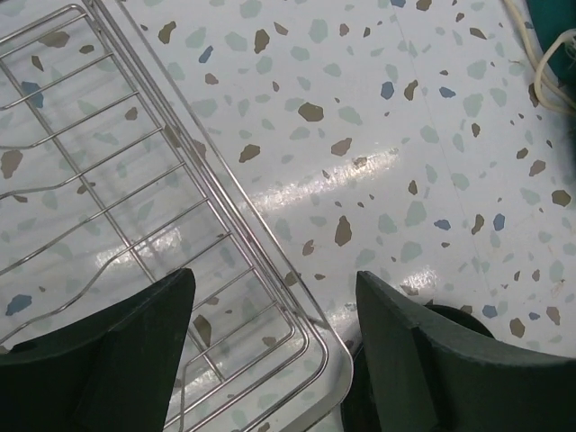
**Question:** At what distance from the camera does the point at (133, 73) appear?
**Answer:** 269 millimeters

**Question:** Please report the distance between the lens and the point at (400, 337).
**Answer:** 90 millimeters

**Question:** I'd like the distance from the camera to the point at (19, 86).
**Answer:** 255 millimeters

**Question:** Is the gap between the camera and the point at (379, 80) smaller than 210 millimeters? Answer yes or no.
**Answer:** no

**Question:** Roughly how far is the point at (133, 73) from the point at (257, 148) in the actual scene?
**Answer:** 111 millimeters

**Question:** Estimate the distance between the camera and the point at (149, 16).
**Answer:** 271 millimeters

